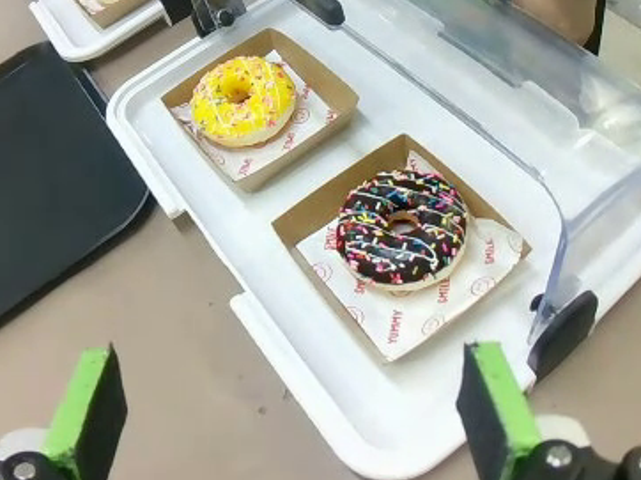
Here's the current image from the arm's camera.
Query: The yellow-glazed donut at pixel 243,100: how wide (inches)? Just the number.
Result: 3.7
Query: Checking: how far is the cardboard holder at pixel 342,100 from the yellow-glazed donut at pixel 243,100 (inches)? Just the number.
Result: 3.7
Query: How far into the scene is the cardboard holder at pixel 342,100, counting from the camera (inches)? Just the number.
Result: 21.2
